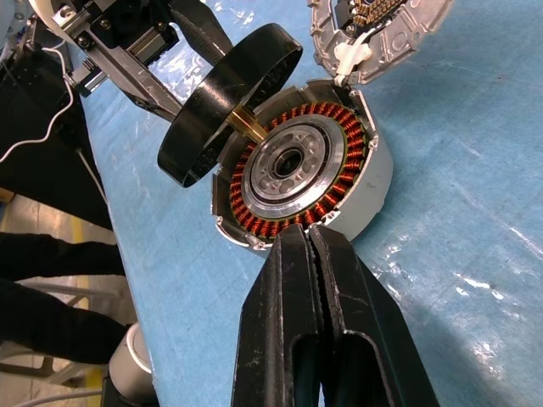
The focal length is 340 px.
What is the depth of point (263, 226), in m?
0.152
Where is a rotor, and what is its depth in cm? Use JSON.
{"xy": [230, 92], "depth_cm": 11.7}
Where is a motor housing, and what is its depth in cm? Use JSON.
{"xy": [293, 165], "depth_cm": 15.8}
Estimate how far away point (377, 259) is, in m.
0.141
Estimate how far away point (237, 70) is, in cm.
11.8
